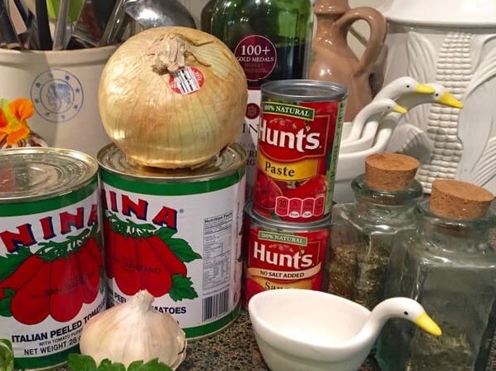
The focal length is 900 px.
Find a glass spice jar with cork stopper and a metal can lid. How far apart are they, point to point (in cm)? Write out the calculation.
Glass spice jar with cork stopper: at (371, 227), depth ≈ 63.9 cm
Metal can lid: at (18, 175), depth ≈ 61.7 cm
Offset in the image plane ≈ 24.8 cm
Depth offset = 63.9 − 61.7 = 2.2 cm
Straight-line distance = √(offset in the image plane² + depth offset²) = √(24.8² + 2.2²) = 24.9 cm
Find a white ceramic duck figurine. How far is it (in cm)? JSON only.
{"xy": [323, 335], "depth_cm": 61.3}
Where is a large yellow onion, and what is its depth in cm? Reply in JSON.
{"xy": [165, 105], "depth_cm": 58.5}
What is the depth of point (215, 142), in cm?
60.2
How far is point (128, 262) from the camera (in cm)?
63.1
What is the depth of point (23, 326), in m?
0.597
